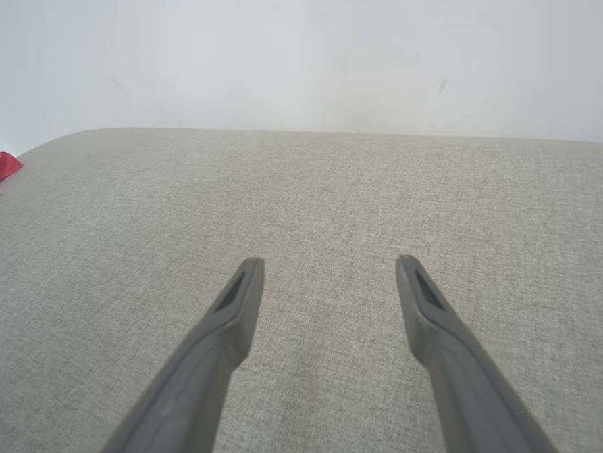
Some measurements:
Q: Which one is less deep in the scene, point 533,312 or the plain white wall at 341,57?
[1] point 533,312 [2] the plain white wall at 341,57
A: 1
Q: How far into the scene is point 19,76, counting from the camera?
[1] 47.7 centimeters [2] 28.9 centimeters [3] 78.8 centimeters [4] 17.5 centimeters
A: 3
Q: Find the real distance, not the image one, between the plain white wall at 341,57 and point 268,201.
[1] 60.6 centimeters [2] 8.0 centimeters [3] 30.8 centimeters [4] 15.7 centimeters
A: 3
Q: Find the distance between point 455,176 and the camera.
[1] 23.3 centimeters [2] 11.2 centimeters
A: 1
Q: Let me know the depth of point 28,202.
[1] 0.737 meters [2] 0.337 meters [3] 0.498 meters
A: 2
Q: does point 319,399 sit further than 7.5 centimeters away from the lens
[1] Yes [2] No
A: 1
